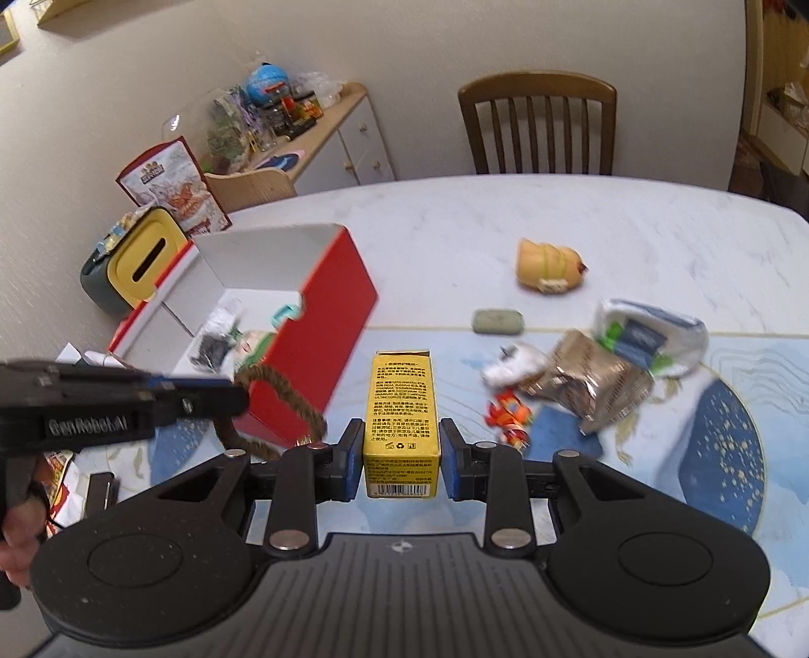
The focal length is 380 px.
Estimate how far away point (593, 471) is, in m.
0.076
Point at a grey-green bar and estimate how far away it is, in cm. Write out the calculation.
Pixel: (498, 322)
Edge pixels: (471, 322), (524, 322)
Span in the image = 524 - 471 = 53 px
True span ≈ 5.1 cm
Depth = focal length × true span / span in the image = 380 × 5.1 / 53 = 36.6 cm
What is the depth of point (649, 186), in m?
0.427
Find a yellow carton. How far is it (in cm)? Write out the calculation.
Pixel: (402, 420)
Edge pixels: (365, 425), (437, 425)
Span in the image = 437 - 365 = 72 px
True span ≈ 2.5 cm
Depth = focal length × true span / span in the image = 380 × 2.5 / 72 = 13.2 cm
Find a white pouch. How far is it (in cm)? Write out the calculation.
Pixel: (516, 367)
Edge pixels: (483, 379), (541, 352)
Span in the image = √((541 - 483)² + (379 - 352)²) = 64 px
True span ≈ 5.3 cm
Depth = focal length × true span / span in the image = 380 × 5.3 / 64 = 31.5 cm
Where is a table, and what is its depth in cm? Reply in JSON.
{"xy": [455, 228], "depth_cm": 46.8}
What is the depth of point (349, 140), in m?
0.875
